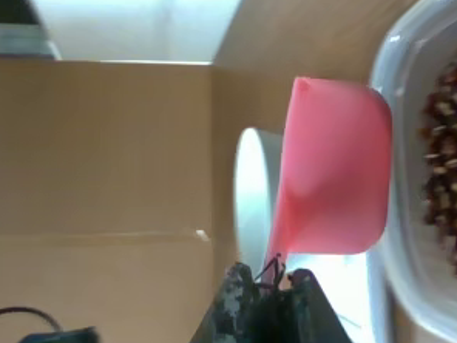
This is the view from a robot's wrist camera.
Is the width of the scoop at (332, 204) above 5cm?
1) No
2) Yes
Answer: 1
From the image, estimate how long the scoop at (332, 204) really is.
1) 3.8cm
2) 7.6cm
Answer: 1
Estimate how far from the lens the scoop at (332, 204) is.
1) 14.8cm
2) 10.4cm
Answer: 2
